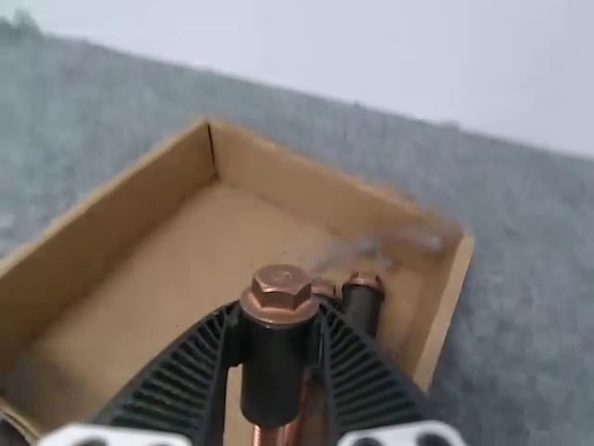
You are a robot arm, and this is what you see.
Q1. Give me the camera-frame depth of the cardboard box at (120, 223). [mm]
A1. The camera sees the cardboard box at (120, 223) at a depth of 203 mm.

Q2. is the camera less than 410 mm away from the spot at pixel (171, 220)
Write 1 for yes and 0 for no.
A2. 1

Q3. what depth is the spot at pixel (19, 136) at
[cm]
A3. The distance from the camera to the spot at pixel (19, 136) is 27.1 cm.

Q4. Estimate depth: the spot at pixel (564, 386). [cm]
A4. The spot at pixel (564, 386) is at a depth of 18.9 cm.

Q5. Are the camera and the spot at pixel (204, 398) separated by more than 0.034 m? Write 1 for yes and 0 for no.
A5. 1

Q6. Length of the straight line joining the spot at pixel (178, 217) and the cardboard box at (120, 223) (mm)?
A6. The 3D distance between the spot at pixel (178, 217) and the cardboard box at (120, 223) comes to 36 mm.

